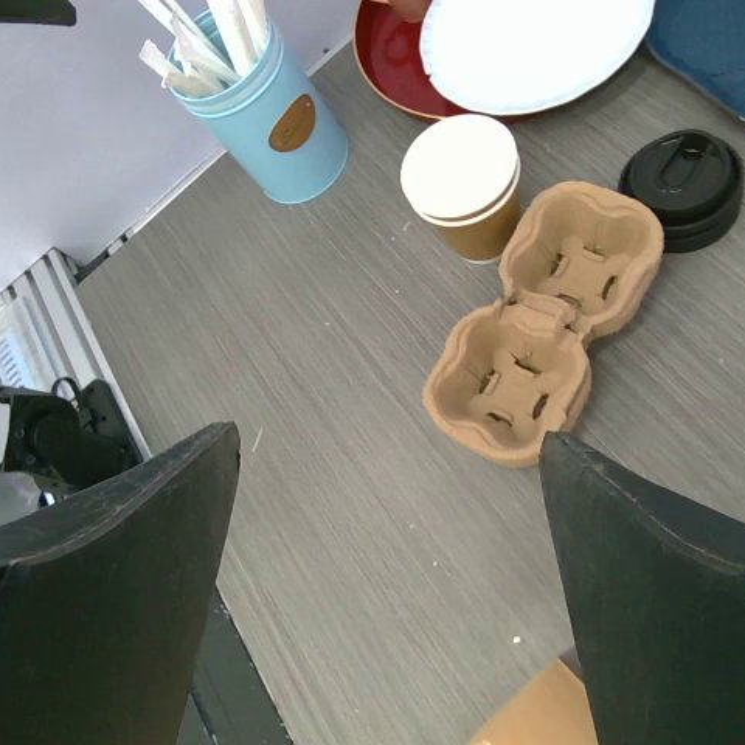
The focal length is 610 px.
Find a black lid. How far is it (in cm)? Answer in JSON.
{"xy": [686, 174], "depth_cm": 45.2}
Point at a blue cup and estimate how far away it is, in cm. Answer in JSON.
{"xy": [273, 123], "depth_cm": 53.1}
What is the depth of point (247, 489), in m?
0.548
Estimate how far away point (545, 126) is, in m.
0.558
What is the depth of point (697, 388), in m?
0.446
